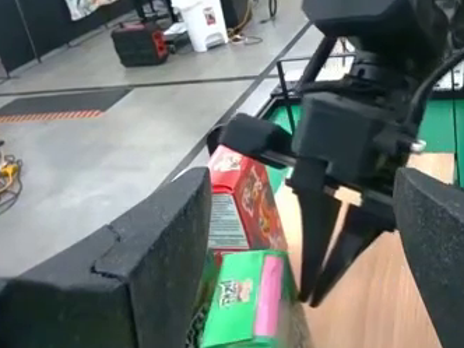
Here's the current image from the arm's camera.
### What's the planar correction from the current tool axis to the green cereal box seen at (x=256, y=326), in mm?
14 left / 130 down

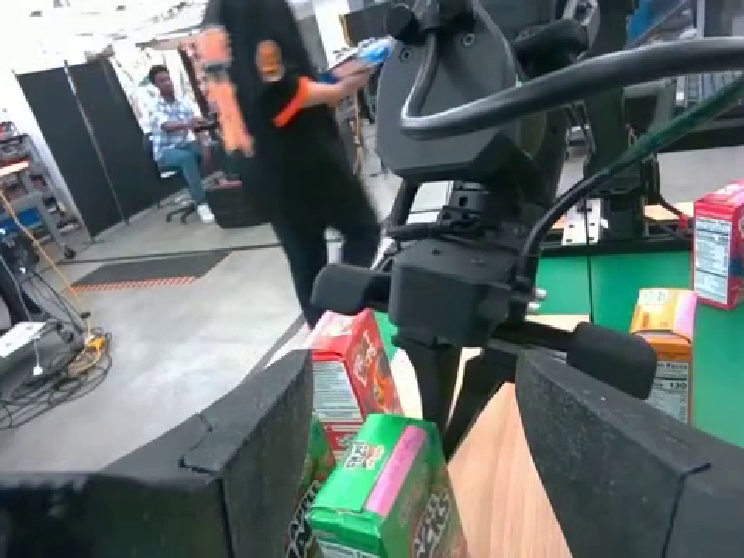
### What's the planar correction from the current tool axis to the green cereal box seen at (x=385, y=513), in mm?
4 left / 123 down

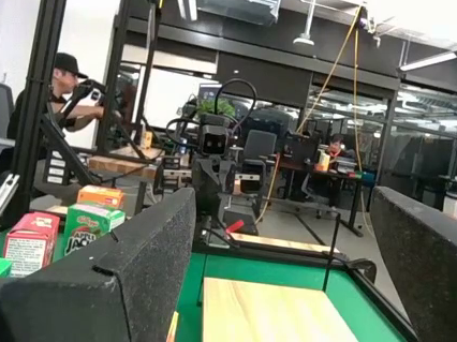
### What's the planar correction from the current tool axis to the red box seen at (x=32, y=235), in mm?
261 left / 169 down

